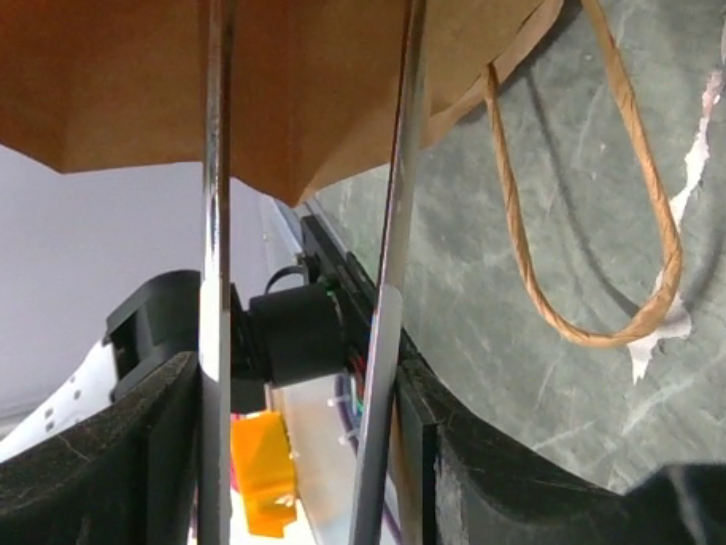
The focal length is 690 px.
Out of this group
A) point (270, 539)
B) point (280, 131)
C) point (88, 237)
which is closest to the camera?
point (280, 131)

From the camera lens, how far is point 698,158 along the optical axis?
16.2cm

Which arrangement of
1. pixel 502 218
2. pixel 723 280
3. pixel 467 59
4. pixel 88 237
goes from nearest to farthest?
1. pixel 723 280
2. pixel 467 59
3. pixel 502 218
4. pixel 88 237

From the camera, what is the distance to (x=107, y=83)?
26.7 cm

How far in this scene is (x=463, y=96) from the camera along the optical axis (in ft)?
0.786

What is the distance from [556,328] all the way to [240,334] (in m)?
0.241

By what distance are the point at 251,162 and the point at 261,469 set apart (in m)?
0.726

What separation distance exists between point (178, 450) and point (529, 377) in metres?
0.168

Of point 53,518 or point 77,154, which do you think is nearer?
point 53,518

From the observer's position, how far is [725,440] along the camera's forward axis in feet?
0.564

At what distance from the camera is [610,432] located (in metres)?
0.217

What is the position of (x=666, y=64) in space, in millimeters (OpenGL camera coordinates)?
(71, 49, -165)

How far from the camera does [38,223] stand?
654 mm

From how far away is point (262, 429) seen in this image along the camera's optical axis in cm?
95.1

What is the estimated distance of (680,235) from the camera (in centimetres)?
17.2

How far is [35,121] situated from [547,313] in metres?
0.199

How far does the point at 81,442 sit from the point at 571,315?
0.168m

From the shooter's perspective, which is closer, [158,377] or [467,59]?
[158,377]

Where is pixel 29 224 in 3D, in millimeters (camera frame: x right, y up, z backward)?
(-324, 46, -652)

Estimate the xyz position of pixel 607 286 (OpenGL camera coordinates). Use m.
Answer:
(0.071, -0.004, -0.204)

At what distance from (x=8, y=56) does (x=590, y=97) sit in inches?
8.05

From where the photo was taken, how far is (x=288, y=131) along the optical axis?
1.004 ft

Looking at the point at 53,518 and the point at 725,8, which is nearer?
the point at 53,518
